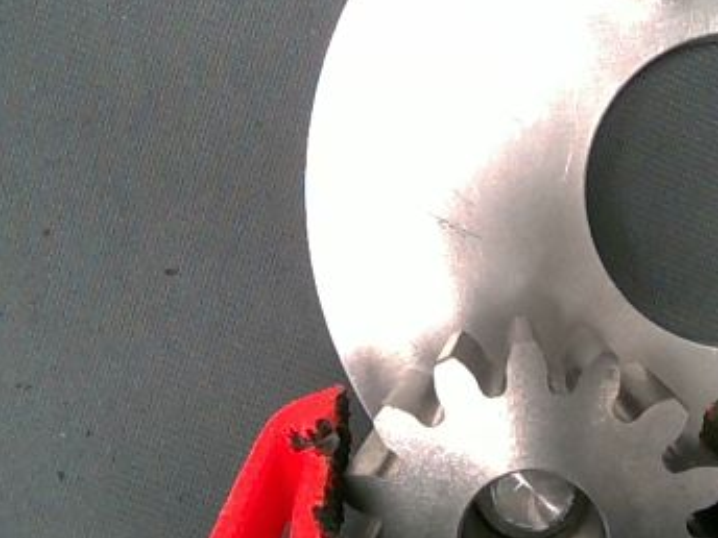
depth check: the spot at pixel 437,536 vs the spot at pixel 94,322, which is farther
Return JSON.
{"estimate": "spot at pixel 94,322"}
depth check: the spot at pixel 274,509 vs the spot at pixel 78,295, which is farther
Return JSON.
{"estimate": "spot at pixel 78,295"}
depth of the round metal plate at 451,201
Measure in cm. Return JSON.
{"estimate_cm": 12.6}
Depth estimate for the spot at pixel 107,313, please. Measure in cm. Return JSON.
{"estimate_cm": 13.6}
